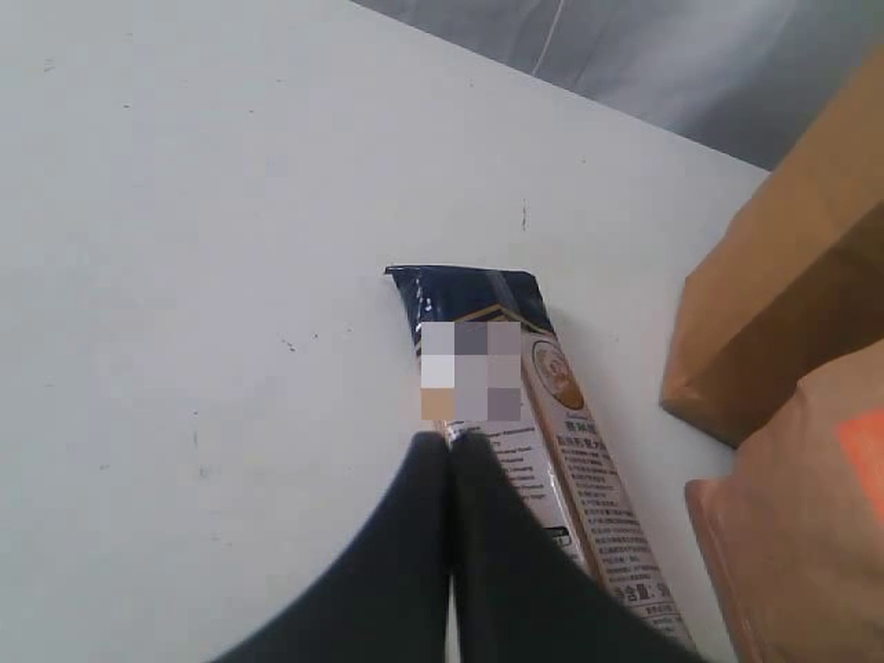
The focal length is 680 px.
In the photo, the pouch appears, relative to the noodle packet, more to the right.
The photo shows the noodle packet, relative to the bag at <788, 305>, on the left.
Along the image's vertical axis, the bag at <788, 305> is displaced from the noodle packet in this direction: up.
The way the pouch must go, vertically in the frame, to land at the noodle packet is up.
